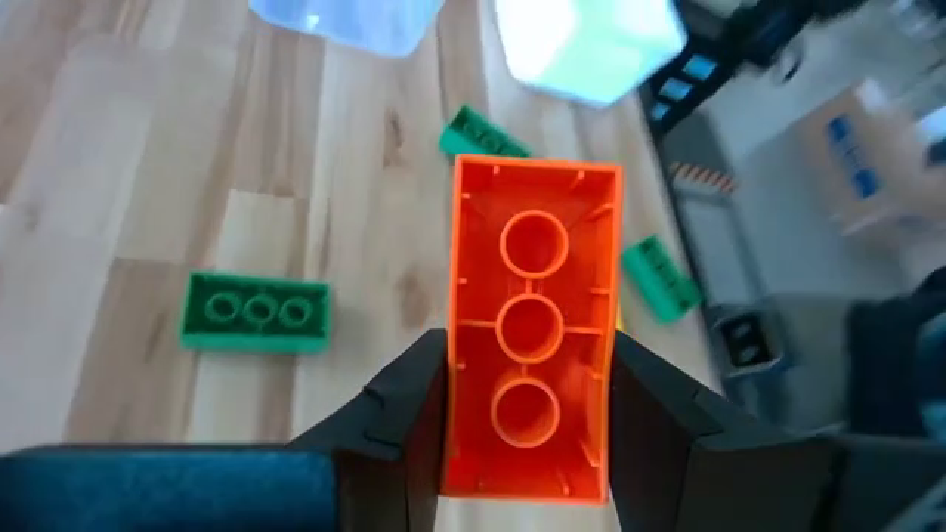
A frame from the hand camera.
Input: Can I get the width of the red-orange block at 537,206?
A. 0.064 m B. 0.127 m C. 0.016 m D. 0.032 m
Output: D.
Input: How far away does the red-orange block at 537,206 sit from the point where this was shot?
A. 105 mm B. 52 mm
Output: A.
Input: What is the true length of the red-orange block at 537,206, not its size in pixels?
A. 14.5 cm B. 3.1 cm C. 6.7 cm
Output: C.
